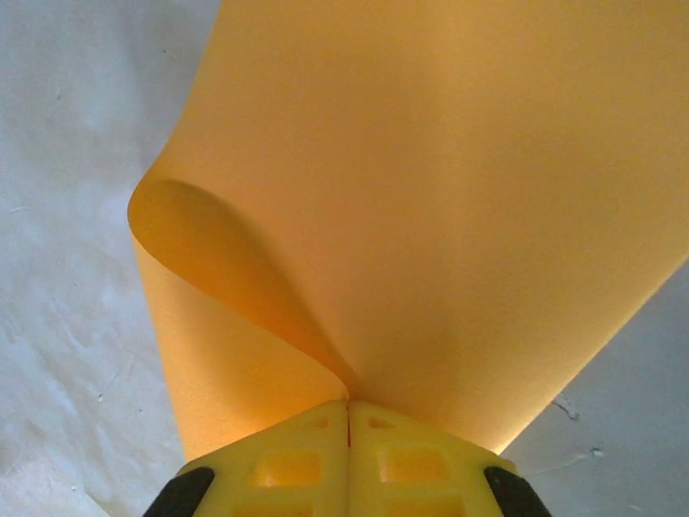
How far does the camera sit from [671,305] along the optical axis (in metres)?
0.07

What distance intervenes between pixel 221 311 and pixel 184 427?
1.47 inches

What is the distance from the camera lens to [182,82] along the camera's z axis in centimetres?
9.8

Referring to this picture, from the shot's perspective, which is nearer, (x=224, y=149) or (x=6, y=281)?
(x=224, y=149)

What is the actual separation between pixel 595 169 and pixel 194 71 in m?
0.09

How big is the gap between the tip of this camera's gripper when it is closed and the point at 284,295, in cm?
3.1

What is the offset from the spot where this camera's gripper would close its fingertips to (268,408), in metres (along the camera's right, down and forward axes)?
(-0.018, -0.001, 0.005)

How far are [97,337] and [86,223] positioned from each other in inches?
1.34

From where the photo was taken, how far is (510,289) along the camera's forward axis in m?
0.07

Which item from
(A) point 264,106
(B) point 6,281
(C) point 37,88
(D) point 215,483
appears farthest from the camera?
(B) point 6,281

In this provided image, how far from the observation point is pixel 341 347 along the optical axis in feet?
0.29

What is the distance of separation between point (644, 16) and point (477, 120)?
27 millimetres

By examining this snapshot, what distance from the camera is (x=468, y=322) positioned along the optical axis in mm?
79

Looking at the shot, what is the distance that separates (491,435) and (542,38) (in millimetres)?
70

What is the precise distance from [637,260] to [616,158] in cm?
1.6

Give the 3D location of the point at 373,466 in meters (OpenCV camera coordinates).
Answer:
(0.004, 0.031, 0.065)

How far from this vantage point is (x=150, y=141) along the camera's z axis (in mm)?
105

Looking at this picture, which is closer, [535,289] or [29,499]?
[535,289]

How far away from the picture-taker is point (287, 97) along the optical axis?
8.6cm

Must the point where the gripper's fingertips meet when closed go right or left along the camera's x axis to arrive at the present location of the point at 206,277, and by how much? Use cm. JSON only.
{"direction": "left", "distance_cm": 3.4}

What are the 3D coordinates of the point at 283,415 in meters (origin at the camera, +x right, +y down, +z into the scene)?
(-0.014, 0.035, 0.097)

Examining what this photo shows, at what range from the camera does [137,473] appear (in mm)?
128

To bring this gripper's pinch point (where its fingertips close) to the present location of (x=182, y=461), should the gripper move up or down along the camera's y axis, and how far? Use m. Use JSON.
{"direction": "down", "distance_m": 0.021}

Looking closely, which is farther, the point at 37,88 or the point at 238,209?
the point at 37,88

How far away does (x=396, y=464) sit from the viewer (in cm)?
7.1

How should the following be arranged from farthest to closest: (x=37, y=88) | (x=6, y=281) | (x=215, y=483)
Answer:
(x=6, y=281)
(x=37, y=88)
(x=215, y=483)

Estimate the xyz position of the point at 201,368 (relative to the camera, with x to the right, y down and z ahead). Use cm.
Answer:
(-3.6, 2.6, 10.5)
